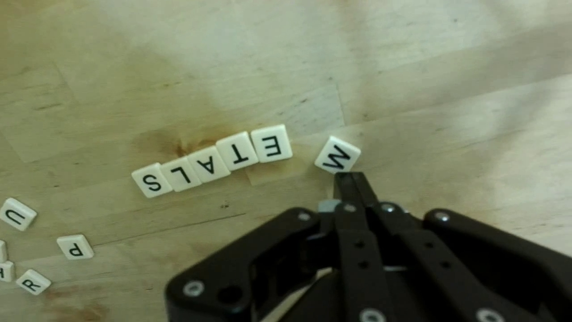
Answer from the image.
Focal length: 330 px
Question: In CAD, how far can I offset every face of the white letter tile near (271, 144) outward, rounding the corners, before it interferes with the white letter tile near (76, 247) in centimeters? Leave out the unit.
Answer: 13.8

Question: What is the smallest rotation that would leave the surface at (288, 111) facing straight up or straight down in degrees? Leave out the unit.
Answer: 0

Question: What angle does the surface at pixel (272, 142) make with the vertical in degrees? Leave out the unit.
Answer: 89

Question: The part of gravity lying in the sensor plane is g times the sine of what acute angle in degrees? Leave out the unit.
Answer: 28

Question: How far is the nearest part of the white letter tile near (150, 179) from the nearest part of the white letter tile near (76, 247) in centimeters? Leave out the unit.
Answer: 6.5

